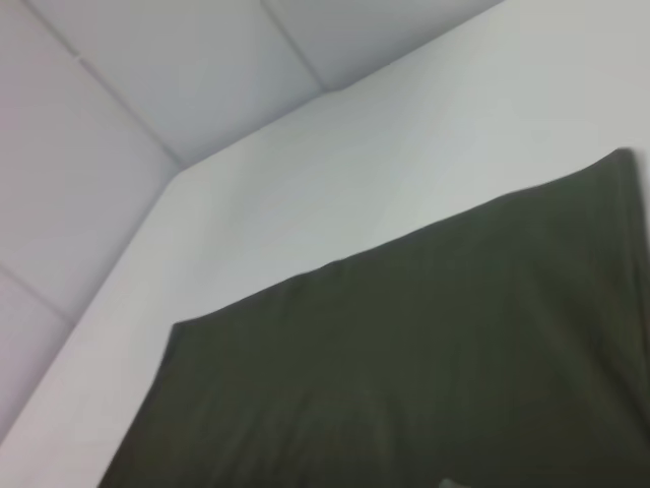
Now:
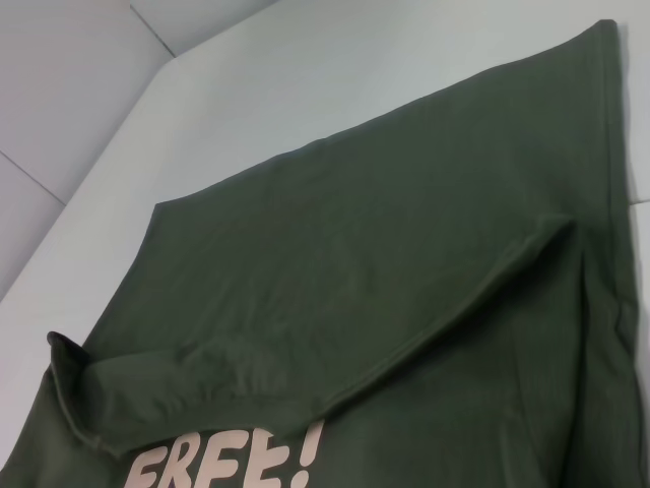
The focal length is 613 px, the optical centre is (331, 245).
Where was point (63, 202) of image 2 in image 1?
[74, 323]
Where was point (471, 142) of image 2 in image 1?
[497, 273]
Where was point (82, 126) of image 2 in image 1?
[95, 241]
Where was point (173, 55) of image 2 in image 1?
[183, 167]
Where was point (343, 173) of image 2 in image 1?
[365, 299]
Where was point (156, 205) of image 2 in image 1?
[173, 325]
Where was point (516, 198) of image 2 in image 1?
[552, 338]
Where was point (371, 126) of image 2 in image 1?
[389, 249]
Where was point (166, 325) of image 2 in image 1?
[185, 467]
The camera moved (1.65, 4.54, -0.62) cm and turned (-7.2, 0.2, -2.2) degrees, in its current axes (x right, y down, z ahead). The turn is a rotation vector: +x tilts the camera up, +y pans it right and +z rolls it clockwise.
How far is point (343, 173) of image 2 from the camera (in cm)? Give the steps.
Match in image 1: (365, 299)
Lens distortion: small
With the camera's turn undone = (365, 299) rotated by (7.2, -0.2, 2.2) degrees = (362, 223)
Shift in y = 223 - 173 = 50 px
Pixels from centre = 223 - 245 = -22 px
Depth = (focal length * move down - pixels from centre * move ahead) / shift = (613 * 4.54 - (-22) * (-0.62)) / 50 = (2783.02 - 13.64) / 50 = 2769.38 / 50 = 55.4 cm
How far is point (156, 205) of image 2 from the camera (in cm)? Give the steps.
Match in image 1: (173, 325)
Lens distortion: small
With the camera's turn undone = (173, 325) rotated by (7.2, -0.2, 2.2) degrees = (170, 241)
Shift in y = 241 - 205 = 36 px
Pixels from centre = 241 - 245 = -4 px
Depth = (focal length * move down - pixels from centre * move ahead) / shift = (613 * 4.54 - (-4) * (-0.62)) / 36 = (2783.02 - 2.48) / 36 = 2780.54 / 36 = 77.2 cm
